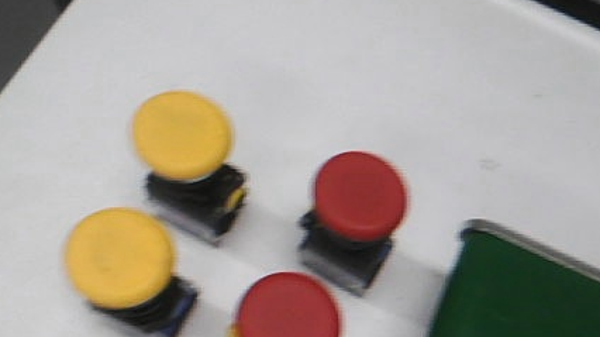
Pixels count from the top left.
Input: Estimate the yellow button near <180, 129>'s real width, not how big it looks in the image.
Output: Looks like 3.8 cm.
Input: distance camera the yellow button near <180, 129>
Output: Approximately 26.8 cm.
